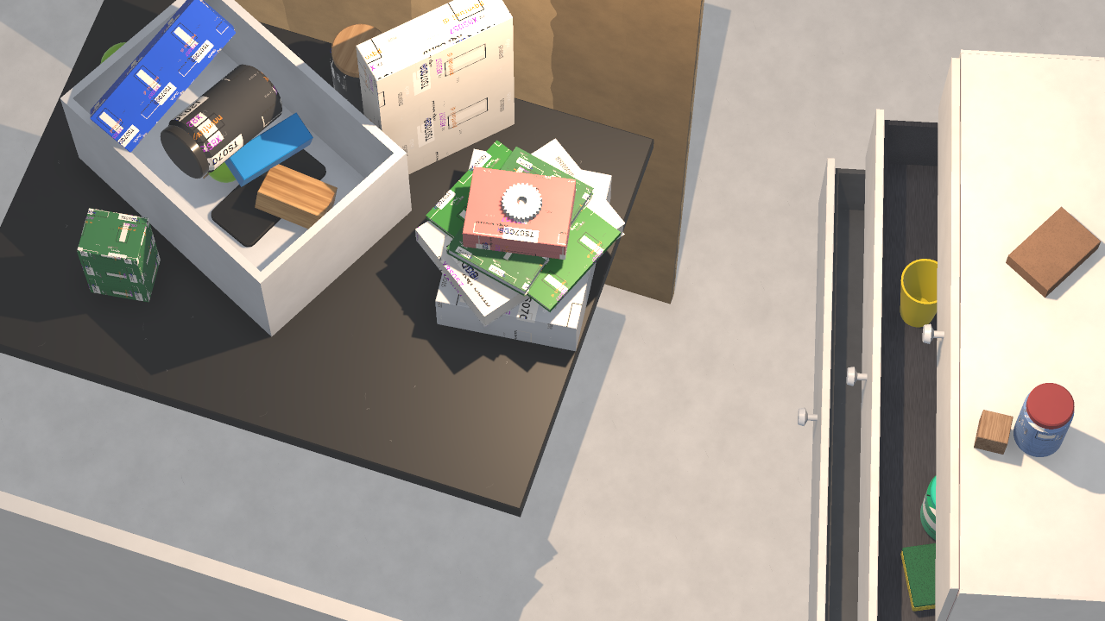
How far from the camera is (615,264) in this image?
476.2 cm

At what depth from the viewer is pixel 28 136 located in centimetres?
495.5

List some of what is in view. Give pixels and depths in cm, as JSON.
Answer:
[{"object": "jar", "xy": [221, 121], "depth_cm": 376.3}]

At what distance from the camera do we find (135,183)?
149.40 inches

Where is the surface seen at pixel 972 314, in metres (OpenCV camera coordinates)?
(0.568, 0.005, 3.919)

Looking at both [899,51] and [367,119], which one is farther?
[899,51]

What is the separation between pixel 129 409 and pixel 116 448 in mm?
71

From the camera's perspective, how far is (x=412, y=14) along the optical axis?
4.22m

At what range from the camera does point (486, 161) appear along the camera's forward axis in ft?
12.47

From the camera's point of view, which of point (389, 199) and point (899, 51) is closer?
point (389, 199)

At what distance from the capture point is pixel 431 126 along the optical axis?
383.7cm

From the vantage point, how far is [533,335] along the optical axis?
3.80 metres

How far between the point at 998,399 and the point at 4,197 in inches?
73.61

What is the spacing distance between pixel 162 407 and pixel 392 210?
3.410ft

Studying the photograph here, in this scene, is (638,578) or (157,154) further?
(638,578)

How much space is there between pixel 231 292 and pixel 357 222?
0.641ft

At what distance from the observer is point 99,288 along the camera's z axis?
383.5cm

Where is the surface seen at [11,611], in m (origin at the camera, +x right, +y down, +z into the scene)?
(-0.708, 0.394, 3.790)
